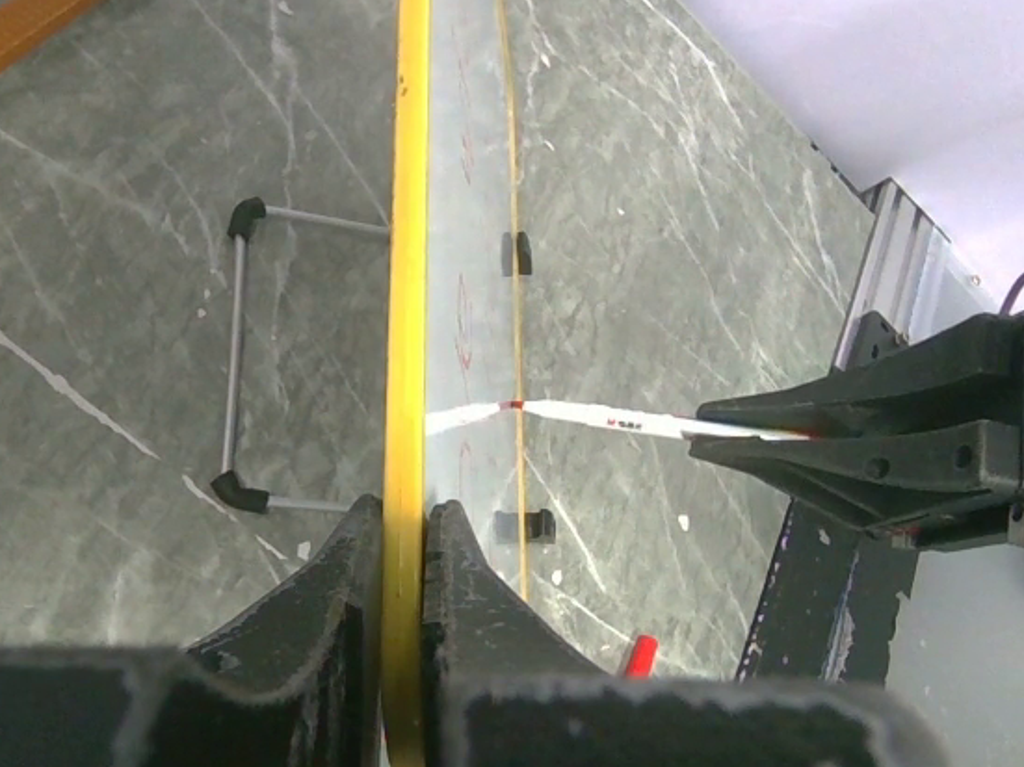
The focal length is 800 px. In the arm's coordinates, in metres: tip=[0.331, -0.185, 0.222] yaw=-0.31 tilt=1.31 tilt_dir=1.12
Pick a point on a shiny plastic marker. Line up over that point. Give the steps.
Shiny plastic marker: pixel (636, 420)
Spot straight below the gripper: (179, 638)
Error right in the image ≈ 0.169 m
Error up in the image ≈ 0.096 m
Image right, in the arm's axes = (cos(yaw), sin(yaw)) = (cos(-0.31), sin(-0.31)) = (0.952, -0.305)
Image up, in the arm's axes = (-sin(yaw), cos(yaw)) = (0.305, 0.952)
Move = error right × image right + error up × image up = 0.169 × (0.952, -0.305) + 0.096 × (0.305, 0.952) = (0.190, 0.040) m
New position = tip + move = (0.331, -0.185) + (0.190, 0.040) = (0.521, -0.145) m
Length of the move = √(0.190² + 0.040²) = 0.194 m
Lined up to begin with (within 0.02 m)? 0.194 ≥ 0.02, so no
